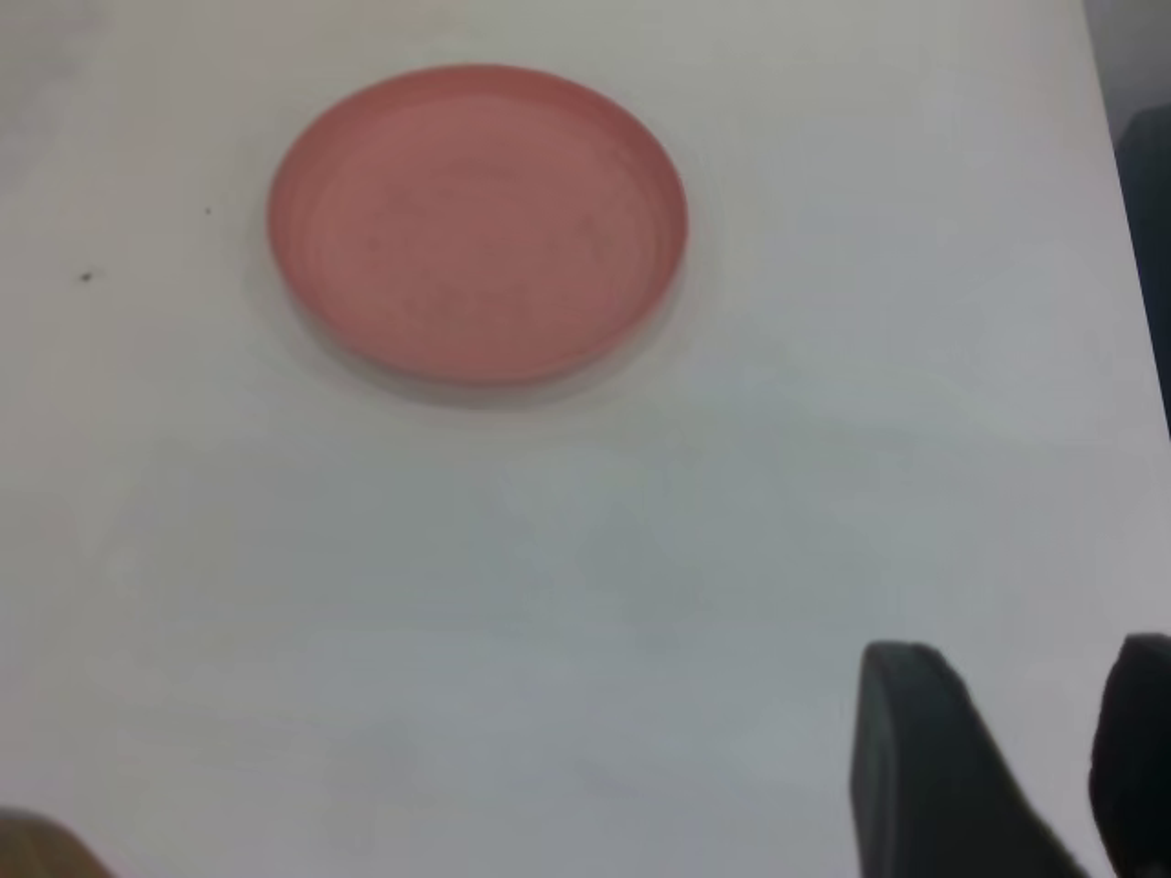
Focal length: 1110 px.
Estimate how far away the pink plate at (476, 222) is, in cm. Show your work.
Real span ≈ 20.6 cm
Edges: (268, 224), (687, 224)
Span in the image = 687 − 268 = 419 px
Distance = focal length × real span / span in the image = 1110 × 20.6 / 419 = 54.6 cm
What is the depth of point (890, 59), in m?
0.652
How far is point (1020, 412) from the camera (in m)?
0.523
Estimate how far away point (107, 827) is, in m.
0.406
